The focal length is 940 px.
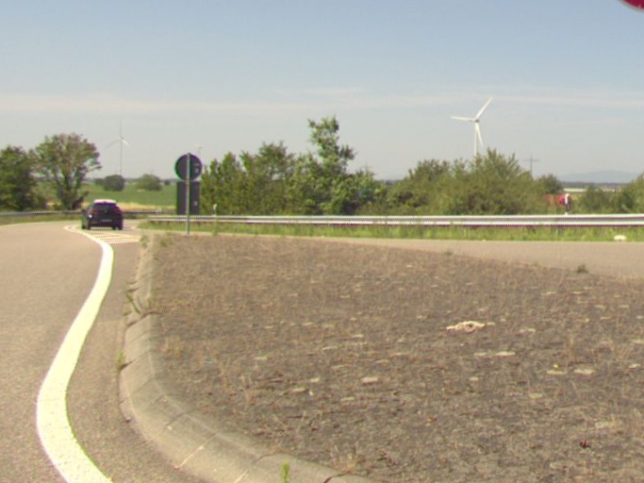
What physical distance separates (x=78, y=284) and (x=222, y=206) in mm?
43635

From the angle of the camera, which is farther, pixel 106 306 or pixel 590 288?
pixel 106 306

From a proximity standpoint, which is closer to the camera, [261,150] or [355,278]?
[355,278]

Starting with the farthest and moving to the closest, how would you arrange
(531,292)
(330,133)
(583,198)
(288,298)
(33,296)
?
1. (583,198)
2. (330,133)
3. (33,296)
4. (288,298)
5. (531,292)

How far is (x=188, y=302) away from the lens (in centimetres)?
1016

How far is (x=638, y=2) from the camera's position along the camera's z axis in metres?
4.31

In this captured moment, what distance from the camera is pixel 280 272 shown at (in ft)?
41.5

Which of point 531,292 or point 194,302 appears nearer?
point 531,292

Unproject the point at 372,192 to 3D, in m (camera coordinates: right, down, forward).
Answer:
(2.51, -2.26, 45.96)

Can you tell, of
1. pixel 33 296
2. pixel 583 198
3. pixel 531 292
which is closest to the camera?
pixel 531 292

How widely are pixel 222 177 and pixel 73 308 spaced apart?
162 ft

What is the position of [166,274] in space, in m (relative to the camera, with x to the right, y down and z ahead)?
(-1.94, 0.40, 13.30)

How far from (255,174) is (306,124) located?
45.0 feet

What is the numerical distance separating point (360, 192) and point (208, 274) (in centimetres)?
3165

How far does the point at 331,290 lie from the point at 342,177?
115ft

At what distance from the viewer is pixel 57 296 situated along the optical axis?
40.7ft

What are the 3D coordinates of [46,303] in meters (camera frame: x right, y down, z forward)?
(-3.00, 0.64, 11.82)

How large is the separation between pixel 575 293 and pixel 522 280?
1340 millimetres

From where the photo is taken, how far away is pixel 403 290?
32.9ft

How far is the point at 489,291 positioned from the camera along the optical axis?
9.55 m

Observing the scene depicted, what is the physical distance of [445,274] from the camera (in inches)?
443

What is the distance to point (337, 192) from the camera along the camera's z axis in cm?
4473

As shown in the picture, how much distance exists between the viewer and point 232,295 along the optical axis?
10.5 metres
